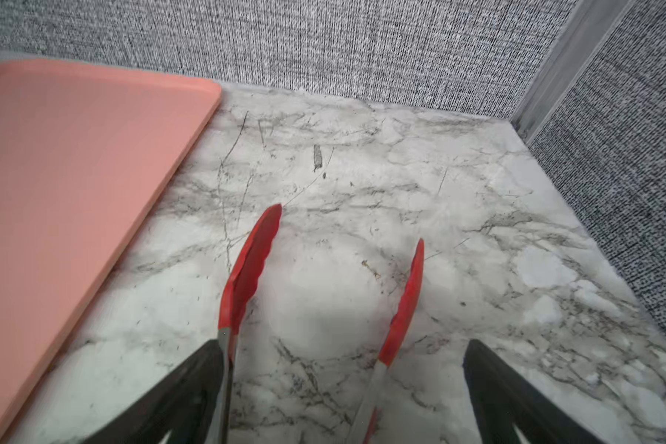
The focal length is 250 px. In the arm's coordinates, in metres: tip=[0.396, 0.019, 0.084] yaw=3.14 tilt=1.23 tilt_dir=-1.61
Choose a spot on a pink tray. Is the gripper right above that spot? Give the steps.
Pink tray: at (100, 128)
Going straight down, the gripper lands at: (329, 395)
Offset right in the image ~ -0.250 m
Offset up in the image ~ 0.217 m
Image right, in the arm's axes = (cos(yaw), sin(yaw)) = (cos(3.14), sin(3.14)) = (-1.000, 0.002)
Image up, in the arm's axes = (-sin(yaw), cos(yaw)) = (-0.002, -1.000)
Move = offset right * image right + offset up * image up = -0.250 * (-1.000, 0.002) + 0.217 * (-0.002, -1.000) = (0.250, -0.217) m
Target = tip + move = (0.396, 0.019) + (0.250, -0.217) = (0.646, -0.198) m
Distance to move = sqrt(0.250**2 + (-0.217)**2) = 0.331 m
Lined up (within 0.02 m)? 0.331 >= 0.02, so no
